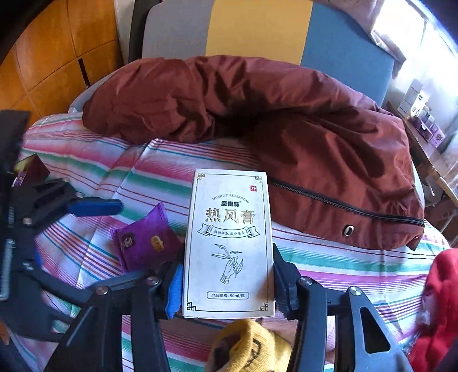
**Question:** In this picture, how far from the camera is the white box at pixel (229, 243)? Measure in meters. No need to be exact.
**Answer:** 0.10 meters

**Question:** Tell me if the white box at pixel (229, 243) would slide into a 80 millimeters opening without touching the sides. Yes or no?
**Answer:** yes

